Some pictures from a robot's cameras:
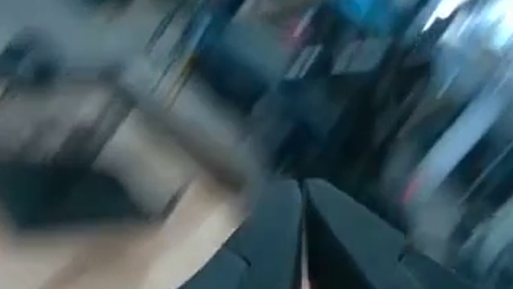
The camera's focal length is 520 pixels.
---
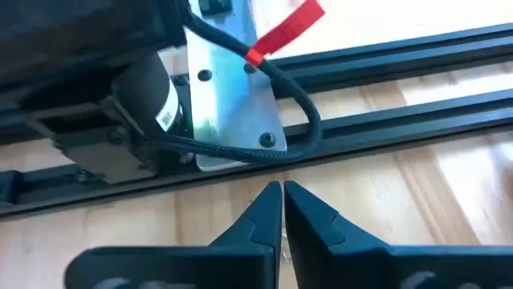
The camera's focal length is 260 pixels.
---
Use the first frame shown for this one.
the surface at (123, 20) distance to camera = 380.2 cm
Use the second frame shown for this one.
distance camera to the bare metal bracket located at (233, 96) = 16.1 cm
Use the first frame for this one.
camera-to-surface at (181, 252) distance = 57.7 cm
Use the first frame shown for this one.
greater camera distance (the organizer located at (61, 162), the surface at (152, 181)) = The surface at (152, 181)
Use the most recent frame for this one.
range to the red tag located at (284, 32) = 15.1 cm
